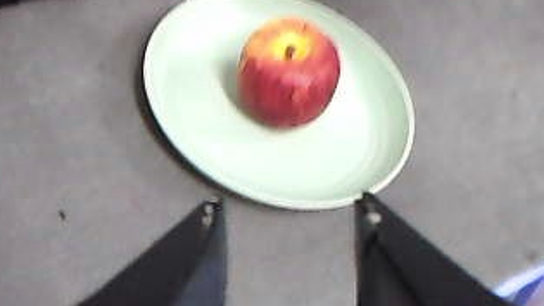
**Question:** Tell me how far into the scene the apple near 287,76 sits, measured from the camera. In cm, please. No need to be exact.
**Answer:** Estimated at 51 cm.

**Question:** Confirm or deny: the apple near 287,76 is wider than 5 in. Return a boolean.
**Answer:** False

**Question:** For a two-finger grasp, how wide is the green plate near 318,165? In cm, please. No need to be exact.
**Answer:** Around 20 cm, I'd say.

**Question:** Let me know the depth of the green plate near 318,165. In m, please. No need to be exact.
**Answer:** That's 0.54 m.

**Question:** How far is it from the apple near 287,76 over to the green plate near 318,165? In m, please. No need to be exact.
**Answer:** About 0.07 m, straight-line.

